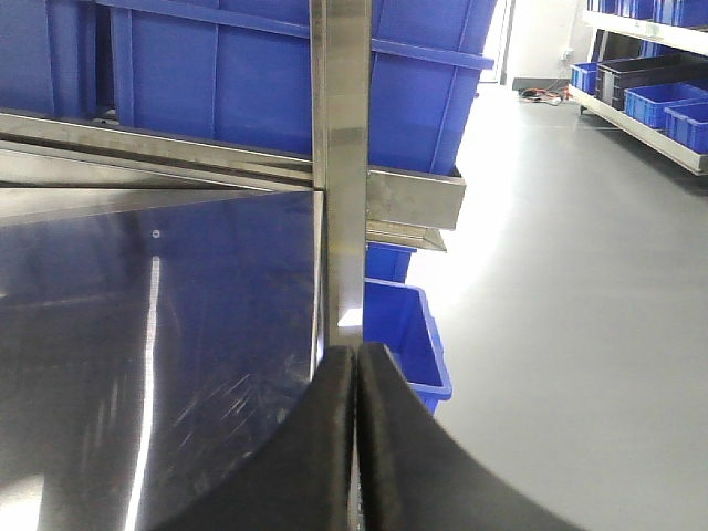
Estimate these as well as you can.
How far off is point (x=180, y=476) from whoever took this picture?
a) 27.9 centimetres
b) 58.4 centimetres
a) 27.9 centimetres
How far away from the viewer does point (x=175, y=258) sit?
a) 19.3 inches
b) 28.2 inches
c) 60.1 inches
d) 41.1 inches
a) 19.3 inches
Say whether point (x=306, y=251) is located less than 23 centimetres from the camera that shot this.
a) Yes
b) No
b) No
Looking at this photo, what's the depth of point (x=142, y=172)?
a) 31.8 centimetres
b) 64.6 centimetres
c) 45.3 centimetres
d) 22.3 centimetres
b) 64.6 centimetres
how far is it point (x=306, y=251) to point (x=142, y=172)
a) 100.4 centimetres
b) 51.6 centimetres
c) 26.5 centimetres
c) 26.5 centimetres
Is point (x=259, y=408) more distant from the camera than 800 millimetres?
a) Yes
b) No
b) No
